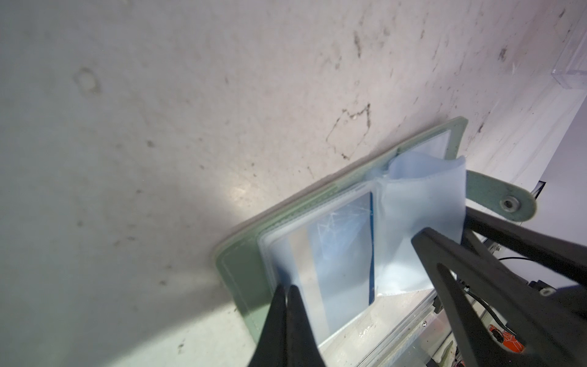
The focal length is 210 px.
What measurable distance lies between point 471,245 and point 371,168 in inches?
3.02

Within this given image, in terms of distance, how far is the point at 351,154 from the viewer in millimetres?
92

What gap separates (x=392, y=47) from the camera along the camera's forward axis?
0.08 metres

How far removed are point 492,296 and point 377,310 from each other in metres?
0.12

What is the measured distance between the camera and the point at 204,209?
0.07 meters

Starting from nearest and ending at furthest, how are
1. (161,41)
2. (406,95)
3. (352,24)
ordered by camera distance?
1. (161,41)
2. (352,24)
3. (406,95)

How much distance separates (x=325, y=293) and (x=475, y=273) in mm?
73

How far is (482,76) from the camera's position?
0.403 ft

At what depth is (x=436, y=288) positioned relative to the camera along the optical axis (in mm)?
113

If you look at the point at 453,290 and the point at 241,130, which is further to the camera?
the point at 453,290

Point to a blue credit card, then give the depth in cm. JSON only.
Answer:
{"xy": [343, 241], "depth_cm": 11.1}

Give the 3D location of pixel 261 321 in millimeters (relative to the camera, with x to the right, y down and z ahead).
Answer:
(-13, 66, 102)

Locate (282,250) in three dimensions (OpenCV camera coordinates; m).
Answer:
(-0.003, 0.029, 0.091)

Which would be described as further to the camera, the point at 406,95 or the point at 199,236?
the point at 406,95

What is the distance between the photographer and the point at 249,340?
0.11 meters

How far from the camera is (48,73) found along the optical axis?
0.04 metres

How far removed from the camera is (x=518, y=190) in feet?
0.40

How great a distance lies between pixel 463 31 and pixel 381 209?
0.09 m
